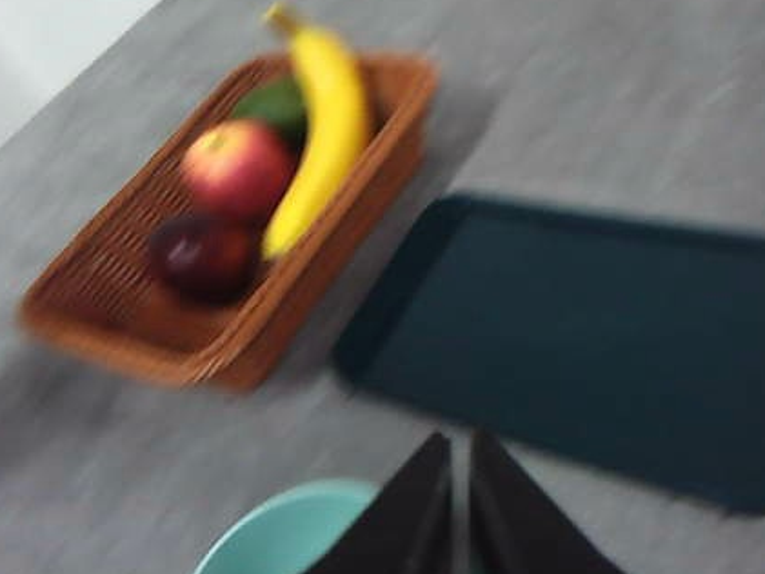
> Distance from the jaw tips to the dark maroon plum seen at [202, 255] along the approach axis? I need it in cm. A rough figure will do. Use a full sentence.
Looking down the gripper's axis, the fingertips are behind the dark maroon plum seen at [202, 255] by 38 cm.
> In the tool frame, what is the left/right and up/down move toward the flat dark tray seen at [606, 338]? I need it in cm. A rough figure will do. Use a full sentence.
The sideways and vertical offset from the gripper's axis to the flat dark tray seen at [606, 338] is 8 cm to the right and 13 cm down.
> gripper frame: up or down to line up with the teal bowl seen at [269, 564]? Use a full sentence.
In the gripper's frame, the vertical direction toward the teal bowl seen at [269, 564] is down.
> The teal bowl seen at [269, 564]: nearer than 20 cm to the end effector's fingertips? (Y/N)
N
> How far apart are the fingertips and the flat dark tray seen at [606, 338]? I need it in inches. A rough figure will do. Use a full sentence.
Measured at the fingertips, my distance to the flat dark tray seen at [606, 338] is 13 in.
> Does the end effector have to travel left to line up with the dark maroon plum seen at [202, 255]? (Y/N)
Y
